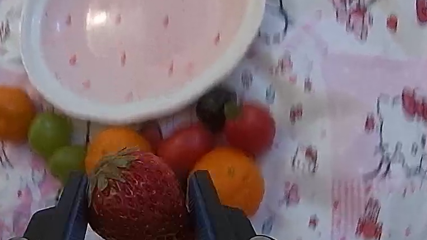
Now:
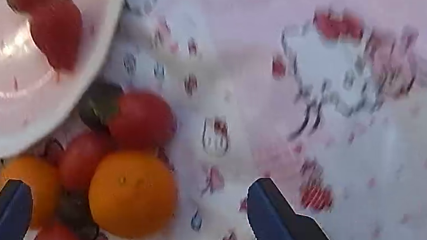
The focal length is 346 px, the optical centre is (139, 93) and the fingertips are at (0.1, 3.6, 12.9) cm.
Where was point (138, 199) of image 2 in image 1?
[239, 191]
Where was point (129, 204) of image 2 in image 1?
[232, 192]
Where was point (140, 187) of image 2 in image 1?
[244, 181]
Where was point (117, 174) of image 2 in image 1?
[226, 165]
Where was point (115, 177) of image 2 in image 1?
[225, 167]
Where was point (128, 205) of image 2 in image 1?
[231, 193]
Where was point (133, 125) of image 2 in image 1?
[248, 131]
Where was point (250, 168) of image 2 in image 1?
[327, 193]
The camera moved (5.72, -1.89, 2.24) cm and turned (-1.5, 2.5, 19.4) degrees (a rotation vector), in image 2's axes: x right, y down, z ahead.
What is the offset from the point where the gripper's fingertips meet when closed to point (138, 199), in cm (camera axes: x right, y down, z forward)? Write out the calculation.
Match in image 1: (239, 191)
Lens distortion: too large to triangulate
Estimated depth ≈ 14.7 cm
Right of the camera ≈ 0.0 cm
Down from the camera ≈ 4.7 cm
Offset = (right, down, depth) - fingertips = (0.0, 4.7, 14.7) - (0.1, 3.6, 12.9) = (-0.1, 1.1, 1.8) cm
Between the fingers? maybe
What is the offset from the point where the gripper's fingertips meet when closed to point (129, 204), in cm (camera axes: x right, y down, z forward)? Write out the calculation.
Match in image 1: (232, 192)
Lens distortion: too large to triangulate
Estimated depth ≈ 14.7 cm
Right of the camera ≈ -0.4 cm
Down from the camera ≈ 4.9 cm
Offset = (right, down, depth) - fingertips = (-0.4, 4.9, 14.7) - (0.1, 3.6, 12.9) = (-0.5, 1.3, 1.8) cm
Between the fingers? maybe
